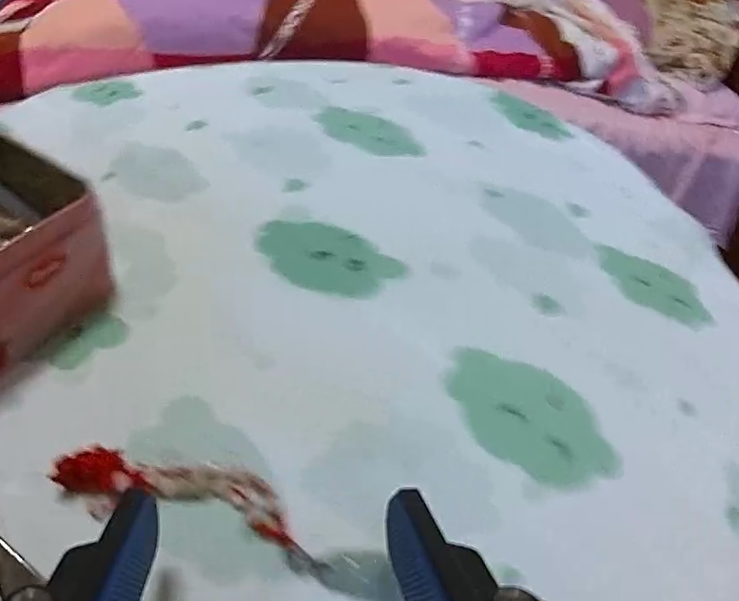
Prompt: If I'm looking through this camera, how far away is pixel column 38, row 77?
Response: It's roughly 64.1 cm from the lens.

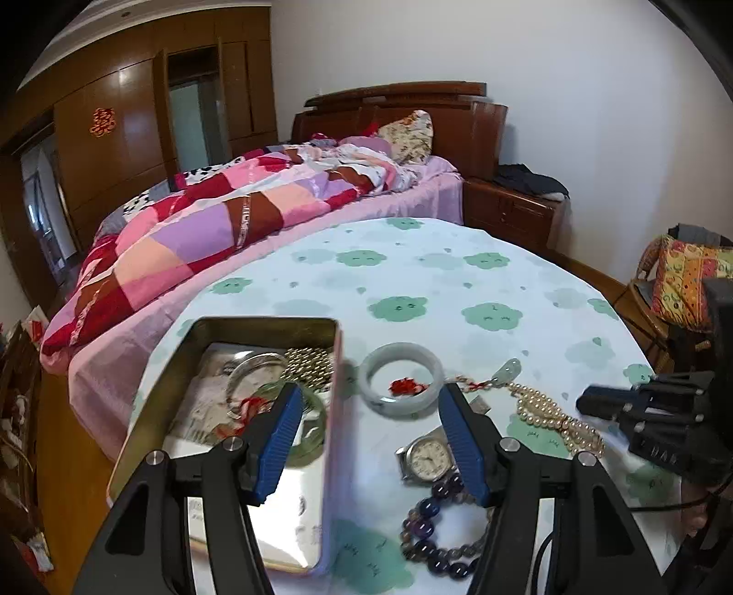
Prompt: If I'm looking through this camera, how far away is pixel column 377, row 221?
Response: It's roughly 48.3 cm from the lens.

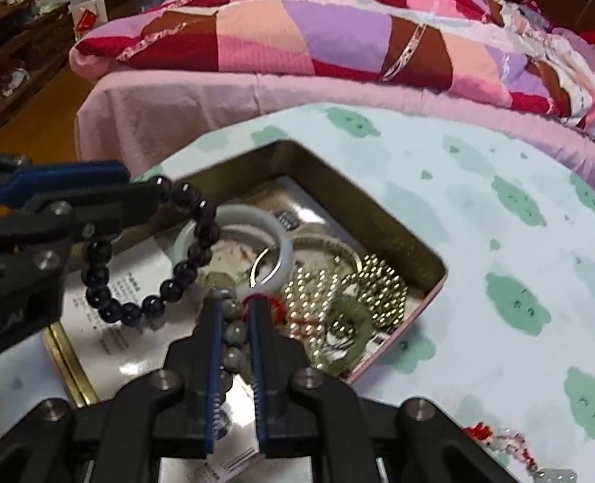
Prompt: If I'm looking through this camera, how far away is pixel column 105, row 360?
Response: It's roughly 17.0 cm from the lens.

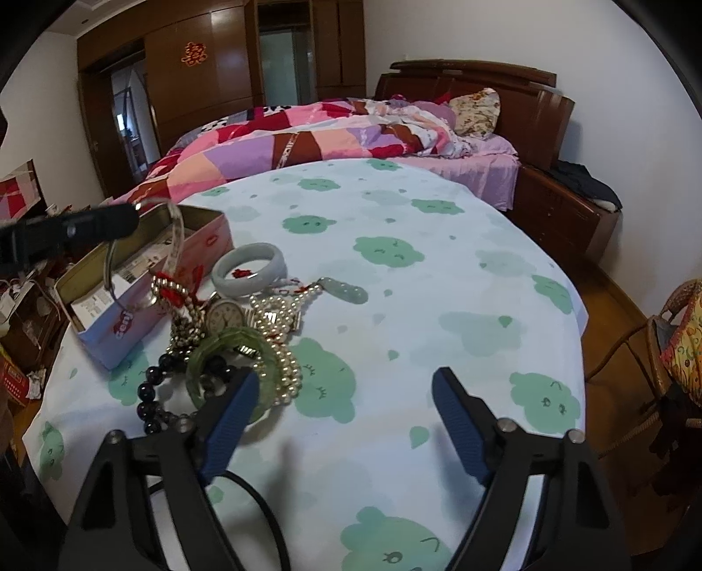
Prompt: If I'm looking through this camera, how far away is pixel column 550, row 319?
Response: It's roughly 17.6 cm from the lens.

